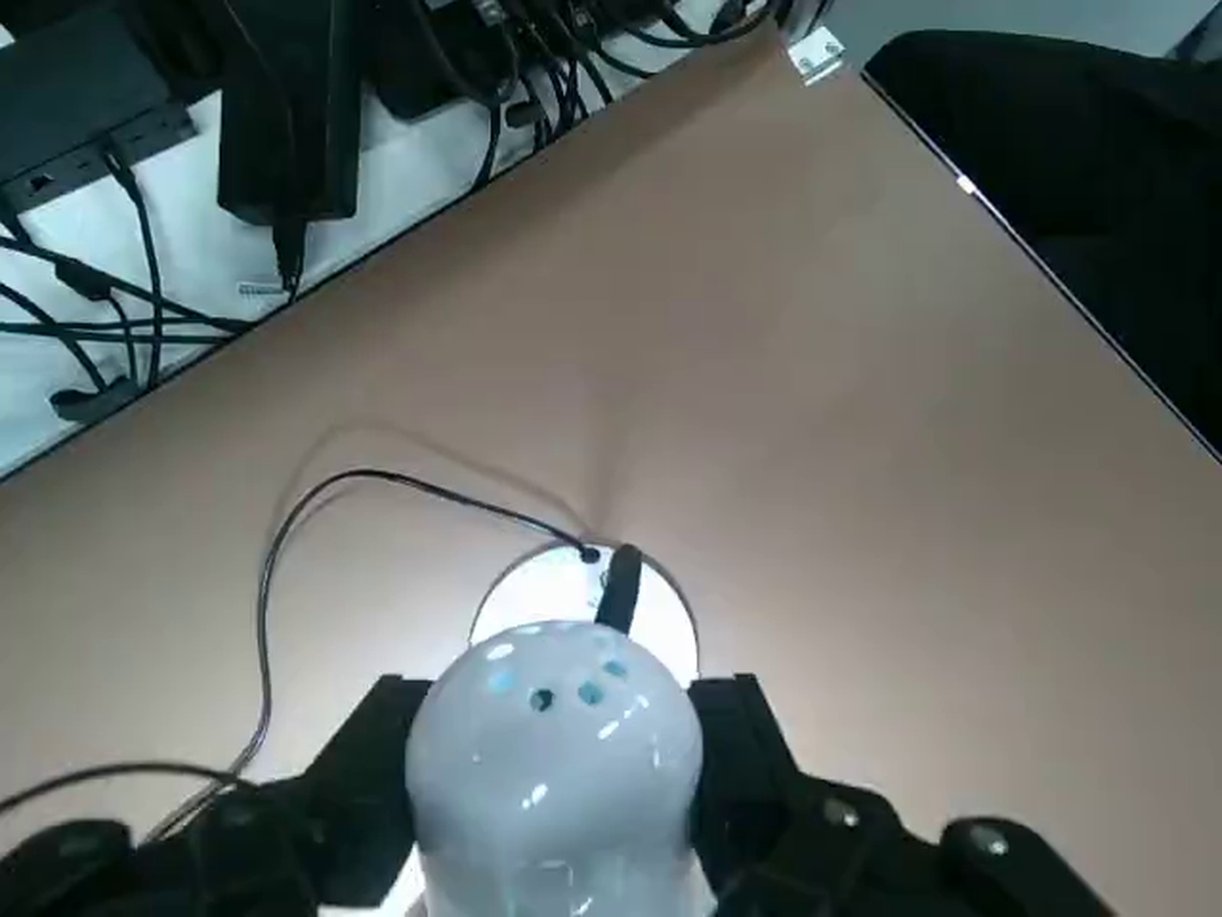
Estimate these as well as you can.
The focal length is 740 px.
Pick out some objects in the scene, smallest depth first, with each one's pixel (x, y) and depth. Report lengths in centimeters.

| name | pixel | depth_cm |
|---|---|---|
| black power adapter | [289, 144] | 46.7 |
| round white lamp base | [550, 583] | 47.0 |

